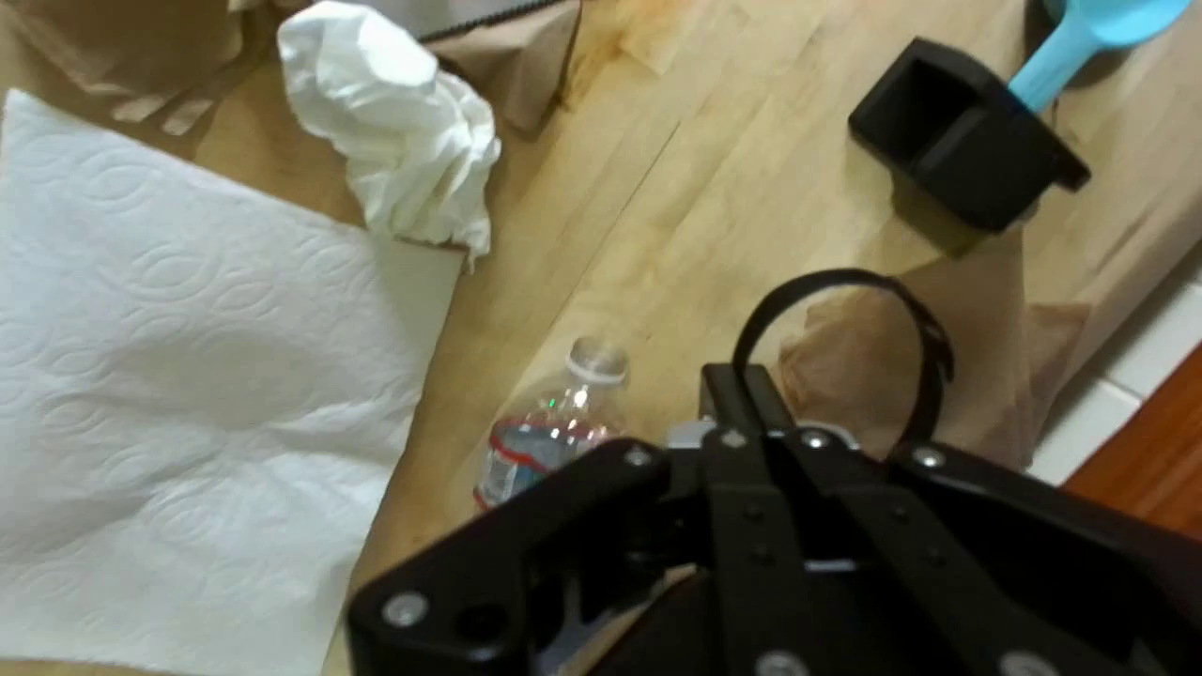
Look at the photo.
Prompt: How long is the black box at pixel (978, 142) please in cm? Digits only.
Response: 8.9

Prompt: Range to the black box at pixel (978, 142) in cm? Digits only.
Response: 28.9

